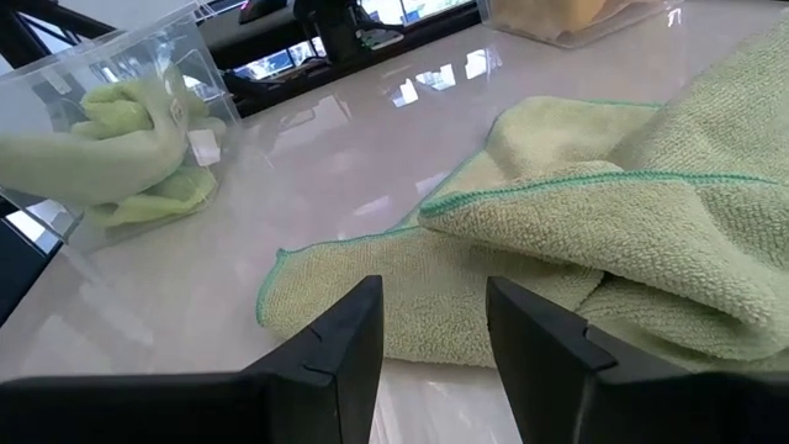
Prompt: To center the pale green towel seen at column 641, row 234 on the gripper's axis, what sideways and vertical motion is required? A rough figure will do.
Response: right by 3 inches / up by 0 inches

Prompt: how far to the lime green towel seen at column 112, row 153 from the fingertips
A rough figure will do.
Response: 14 inches

